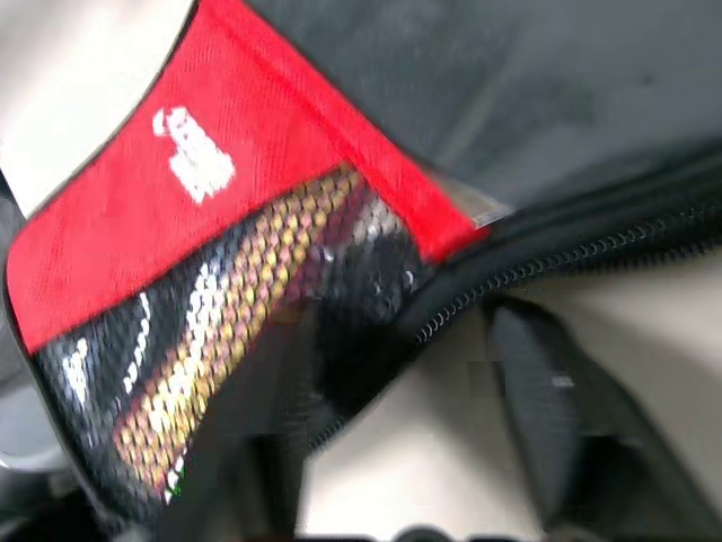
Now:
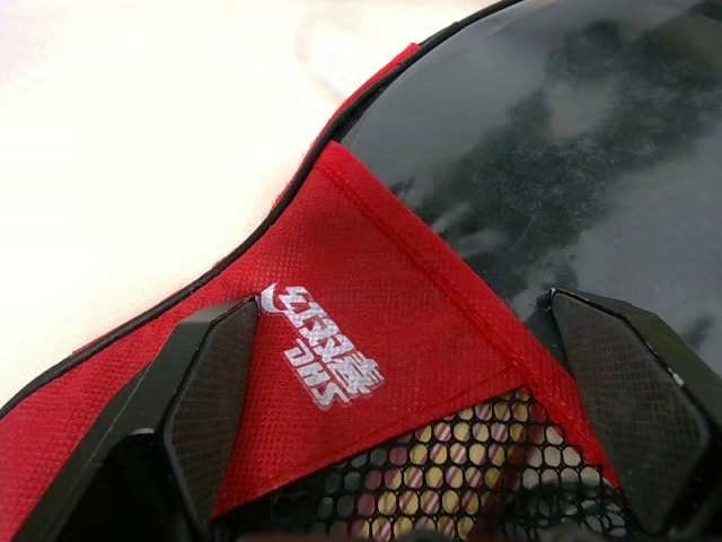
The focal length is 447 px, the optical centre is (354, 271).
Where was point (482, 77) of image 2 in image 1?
out of view
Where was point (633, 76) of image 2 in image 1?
out of view
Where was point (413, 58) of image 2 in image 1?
out of view
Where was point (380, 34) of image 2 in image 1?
out of view
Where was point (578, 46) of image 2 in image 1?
out of view
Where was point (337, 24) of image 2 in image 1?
out of view
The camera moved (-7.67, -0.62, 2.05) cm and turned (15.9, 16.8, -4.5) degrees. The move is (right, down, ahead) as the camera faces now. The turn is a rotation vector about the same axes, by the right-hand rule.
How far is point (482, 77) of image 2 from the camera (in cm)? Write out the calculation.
In image 1: out of view, so can't triangulate
Depth by eye ≈ 12.5 cm
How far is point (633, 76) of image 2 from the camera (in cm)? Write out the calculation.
In image 1: out of view, so can't triangulate
Depth by eye ≈ 12.3 cm
